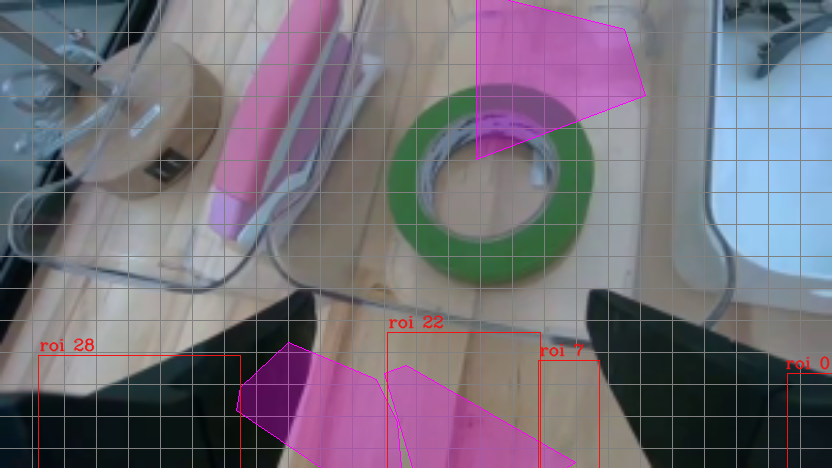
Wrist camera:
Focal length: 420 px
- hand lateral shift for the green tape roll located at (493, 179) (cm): 3.5 to the right
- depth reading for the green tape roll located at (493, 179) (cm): 26.2
